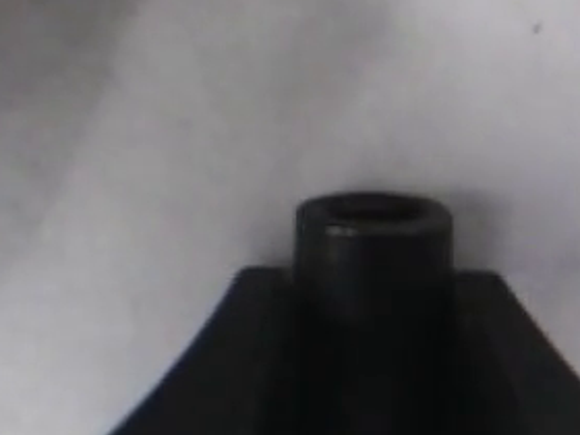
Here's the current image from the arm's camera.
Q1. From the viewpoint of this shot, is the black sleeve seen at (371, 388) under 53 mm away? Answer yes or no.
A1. No

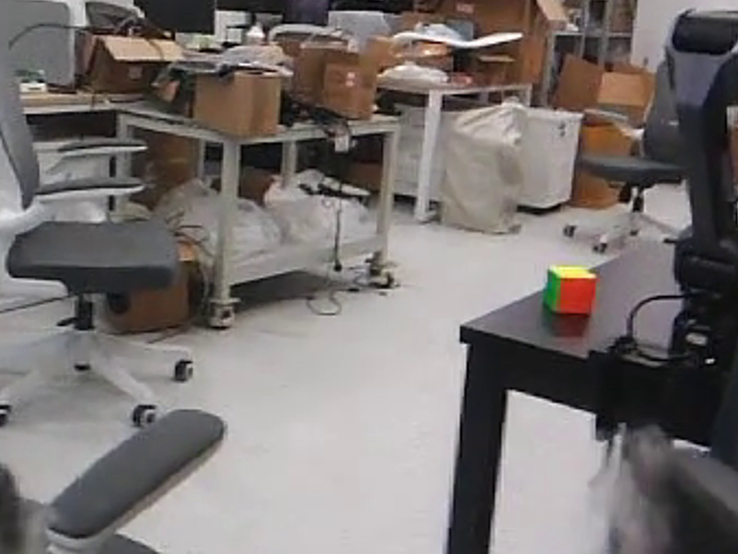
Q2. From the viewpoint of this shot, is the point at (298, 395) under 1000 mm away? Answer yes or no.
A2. No

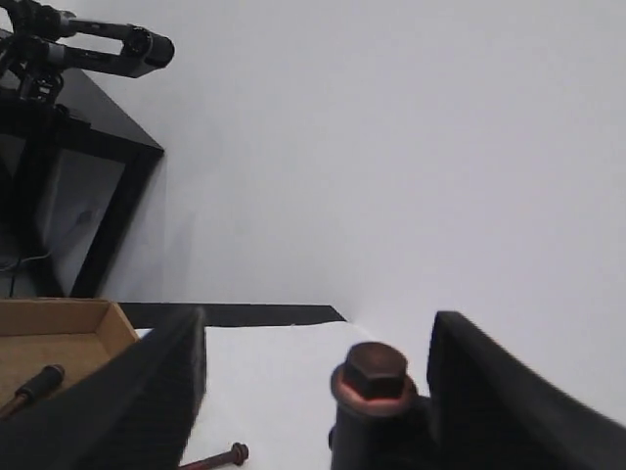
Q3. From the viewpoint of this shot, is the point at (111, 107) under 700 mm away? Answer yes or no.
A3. No

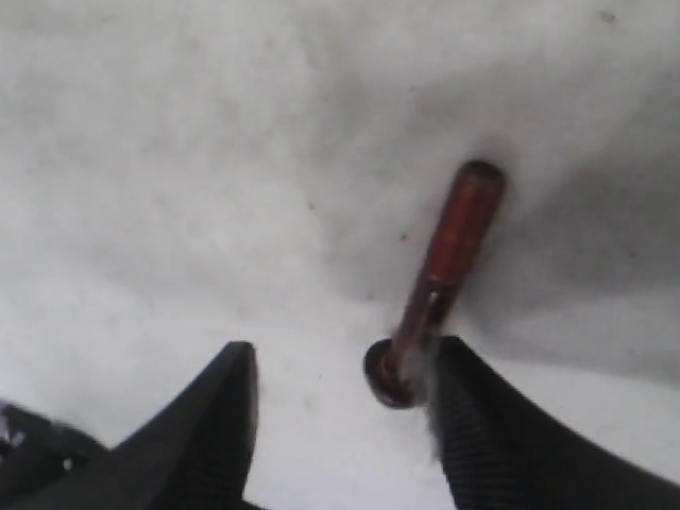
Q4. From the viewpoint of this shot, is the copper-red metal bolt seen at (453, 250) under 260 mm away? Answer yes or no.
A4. Yes

